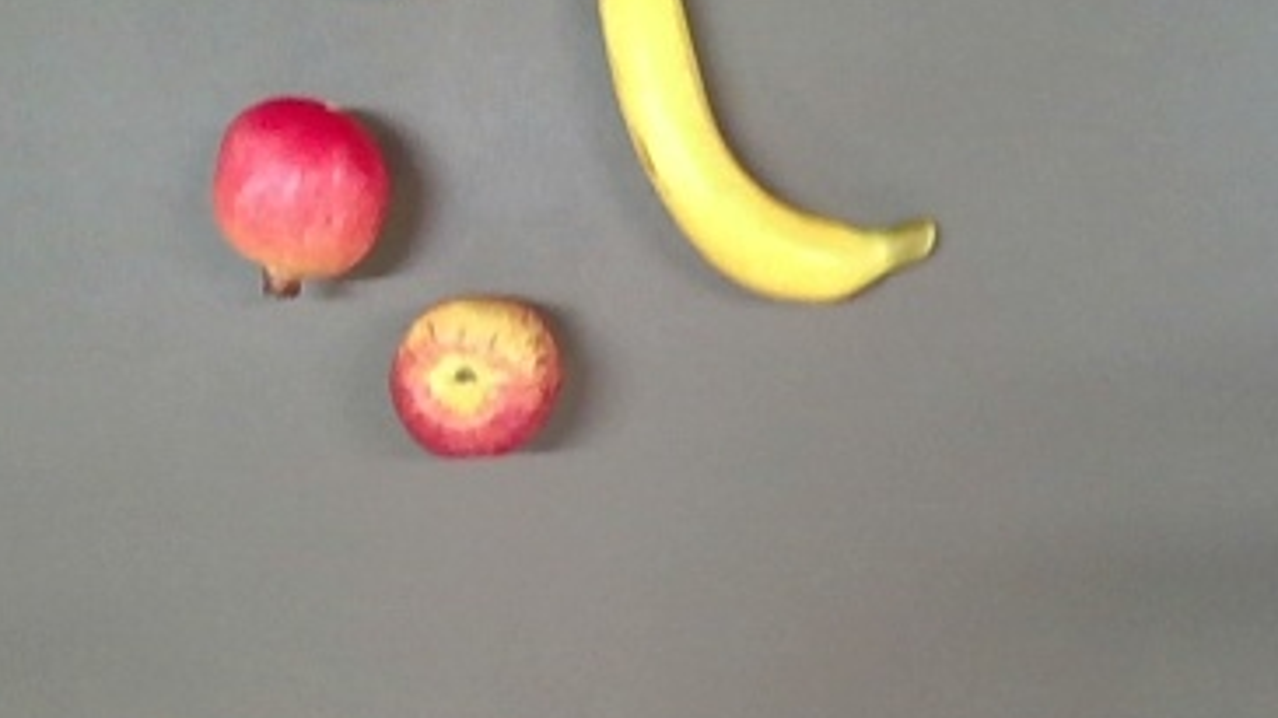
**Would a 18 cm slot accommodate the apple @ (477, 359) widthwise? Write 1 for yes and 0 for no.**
1

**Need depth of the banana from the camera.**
I'd say 58.2 cm.

